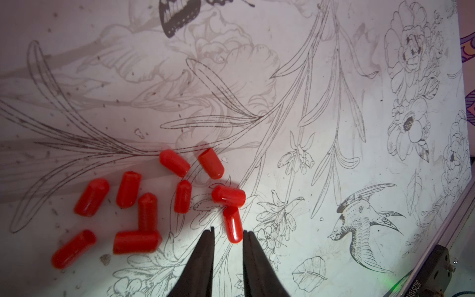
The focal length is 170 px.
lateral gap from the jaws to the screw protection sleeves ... Left by 3 centimetres
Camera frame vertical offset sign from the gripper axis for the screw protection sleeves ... Up
